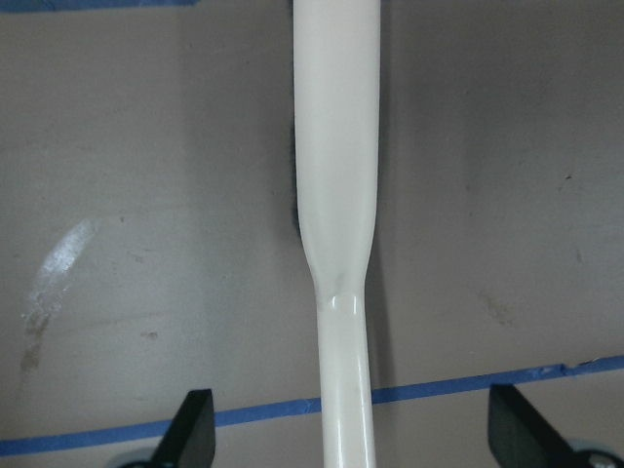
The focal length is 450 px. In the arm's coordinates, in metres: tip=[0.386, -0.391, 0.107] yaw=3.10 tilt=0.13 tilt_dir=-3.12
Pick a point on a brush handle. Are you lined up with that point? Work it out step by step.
Brush handle: at (336, 31)
Going straight down, the gripper lands at: (324, 343)
Error right in the image ≈ 0.008 m
Error up in the image ≈ 0.141 m
Image right, in the arm's axes = (cos(yaw), sin(yaw)) = (cos(3.10), sin(3.10)) = (-0.999, 0.042)
Image up, in the arm's axes = (-sin(yaw), cos(yaw)) = (-0.042, -0.999)
Move = error right × image right + error up × image up = 0.008 × (-0.999, 0.042) + 0.141 × (-0.042, -0.999) = (-0.014, -0.141) m
Target = tip + move = (0.386, -0.391) + (-0.014, -0.141) = (0.372, -0.532) m
Distance to move = √((-0.014)² + (-0.141)²) = 0.142 m
Lined up (within 0.02 m)? 0.142 ≥ 0.02, so no
